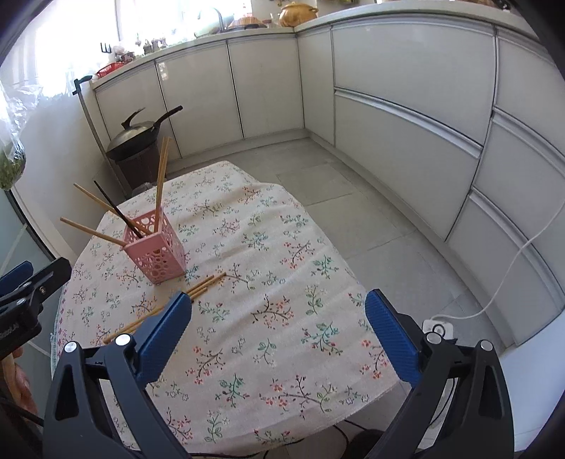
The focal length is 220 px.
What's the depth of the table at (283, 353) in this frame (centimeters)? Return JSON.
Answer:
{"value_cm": 23.7}
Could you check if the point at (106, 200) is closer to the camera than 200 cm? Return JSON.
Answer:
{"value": true}
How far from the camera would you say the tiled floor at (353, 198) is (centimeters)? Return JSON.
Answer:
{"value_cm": 86.8}
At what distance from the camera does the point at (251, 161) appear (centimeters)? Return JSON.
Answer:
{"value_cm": 121.0}
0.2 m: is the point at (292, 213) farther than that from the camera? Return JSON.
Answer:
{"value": true}
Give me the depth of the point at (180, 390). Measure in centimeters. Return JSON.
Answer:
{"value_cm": 20.3}
